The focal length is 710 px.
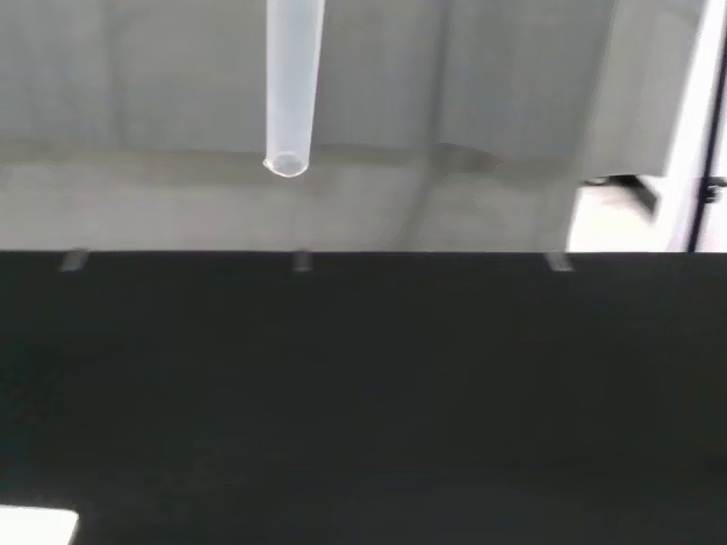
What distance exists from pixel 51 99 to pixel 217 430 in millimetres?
672

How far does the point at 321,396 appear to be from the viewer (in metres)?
0.622

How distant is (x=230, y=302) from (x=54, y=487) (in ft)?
0.851

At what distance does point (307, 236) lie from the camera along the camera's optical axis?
4.009 ft

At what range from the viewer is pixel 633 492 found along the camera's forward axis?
547 mm

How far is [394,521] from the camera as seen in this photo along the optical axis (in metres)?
0.516

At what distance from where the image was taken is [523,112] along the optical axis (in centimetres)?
108.6

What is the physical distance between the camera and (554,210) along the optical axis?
3.982 ft

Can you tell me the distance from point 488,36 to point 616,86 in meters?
0.219

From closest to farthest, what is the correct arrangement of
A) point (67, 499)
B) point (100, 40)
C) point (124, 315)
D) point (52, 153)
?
point (67, 499), point (124, 315), point (100, 40), point (52, 153)

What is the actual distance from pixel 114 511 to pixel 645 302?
0.560 metres

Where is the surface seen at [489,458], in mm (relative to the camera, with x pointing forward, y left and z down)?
(570, -101, 149)

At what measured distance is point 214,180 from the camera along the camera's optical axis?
1149 millimetres

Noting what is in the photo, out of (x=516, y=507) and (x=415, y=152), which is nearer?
(x=516, y=507)

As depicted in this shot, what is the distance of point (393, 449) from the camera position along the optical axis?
0.573m

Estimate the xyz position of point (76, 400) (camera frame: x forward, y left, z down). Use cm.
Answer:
(60.9, 24.5, 10.9)

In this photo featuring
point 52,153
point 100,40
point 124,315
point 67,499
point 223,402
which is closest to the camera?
point 67,499

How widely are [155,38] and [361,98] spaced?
299 millimetres

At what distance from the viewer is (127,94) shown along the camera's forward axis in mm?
1028

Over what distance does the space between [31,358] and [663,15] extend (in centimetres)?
93.9

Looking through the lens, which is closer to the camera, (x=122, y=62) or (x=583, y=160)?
(x=122, y=62)

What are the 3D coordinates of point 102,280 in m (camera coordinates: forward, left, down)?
(0.764, 0.279, 0.009)
